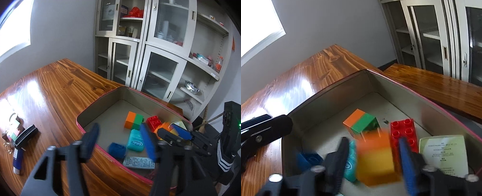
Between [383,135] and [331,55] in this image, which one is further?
[331,55]

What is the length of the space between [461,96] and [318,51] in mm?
1247

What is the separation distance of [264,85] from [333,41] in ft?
2.730

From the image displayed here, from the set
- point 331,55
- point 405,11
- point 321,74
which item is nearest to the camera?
point 321,74

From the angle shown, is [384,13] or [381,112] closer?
[381,112]

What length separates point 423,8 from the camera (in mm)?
932

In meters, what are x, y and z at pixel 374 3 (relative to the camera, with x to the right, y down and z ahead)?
(0.112, -0.958, 1.274)

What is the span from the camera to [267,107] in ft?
1.600

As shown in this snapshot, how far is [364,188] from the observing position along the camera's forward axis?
0.497 ft

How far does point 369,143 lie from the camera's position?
107mm

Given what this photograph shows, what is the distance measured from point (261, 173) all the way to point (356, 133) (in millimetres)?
239

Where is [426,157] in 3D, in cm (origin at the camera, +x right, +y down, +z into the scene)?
(5.5, 5.1, 11.0)

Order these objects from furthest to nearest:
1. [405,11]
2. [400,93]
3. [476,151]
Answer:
[405,11]
[400,93]
[476,151]

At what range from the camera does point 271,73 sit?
49.33 inches

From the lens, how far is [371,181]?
0.336 ft

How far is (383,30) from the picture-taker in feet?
4.746

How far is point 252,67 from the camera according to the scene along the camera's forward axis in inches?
45.40

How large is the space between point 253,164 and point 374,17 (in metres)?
1.517

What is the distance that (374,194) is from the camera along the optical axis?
5.56 inches

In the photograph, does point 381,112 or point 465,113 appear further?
point 465,113

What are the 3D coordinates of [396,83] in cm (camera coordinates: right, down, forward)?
(4.9, -2.1, 20.0)

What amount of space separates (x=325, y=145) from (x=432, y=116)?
0.558 feet

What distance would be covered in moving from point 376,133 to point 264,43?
1523 mm
